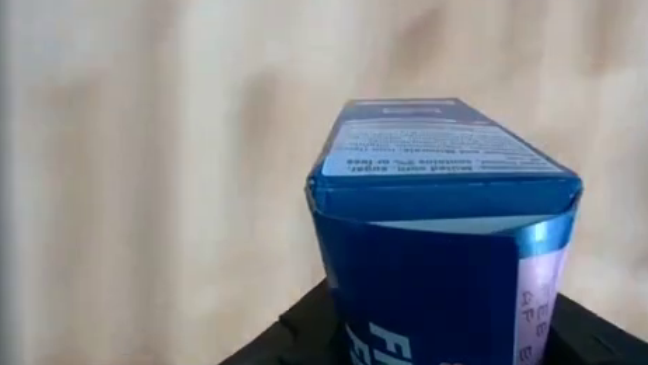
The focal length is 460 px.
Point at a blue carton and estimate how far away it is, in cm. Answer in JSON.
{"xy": [442, 202], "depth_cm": 5.9}
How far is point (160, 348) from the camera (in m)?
0.298
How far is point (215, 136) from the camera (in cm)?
28.4
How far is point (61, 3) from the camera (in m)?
0.257
